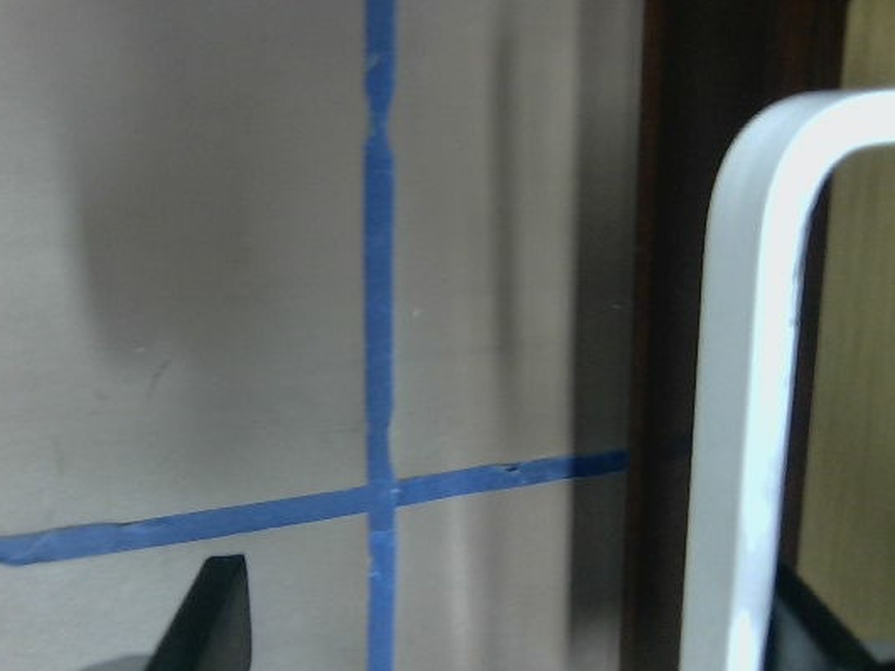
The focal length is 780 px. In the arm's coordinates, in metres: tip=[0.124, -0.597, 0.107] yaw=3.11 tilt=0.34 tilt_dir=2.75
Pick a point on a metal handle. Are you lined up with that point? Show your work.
Metal handle: at (754, 386)
Spot straight below the gripper: (351, 387)
Offset right in the picture ~ 0.047 m
Offset up in the picture ~ 0.039 m
Picture right, in the arm's axes = (cos(yaw), sin(yaw)) = (cos(3.11), sin(3.11)) = (-1.000, 0.032)
Picture up, in the arm's axes = (-sin(yaw), cos(yaw)) = (-0.032, -1.000)
Move = offset right * picture right + offset up * picture up = 0.047 * (-1.000, 0.032) + 0.039 * (-0.032, -1.000) = (-0.048, -0.037) m
Goal = tip + move = (0.124, -0.597) + (-0.048, -0.037) = (0.076, -0.634) m
Distance to move = sqrt((-0.048)**2 + (-0.037)**2) = 0.061 m
Lined up (within 0.02 m)? 0.061 >= 0.02, so no
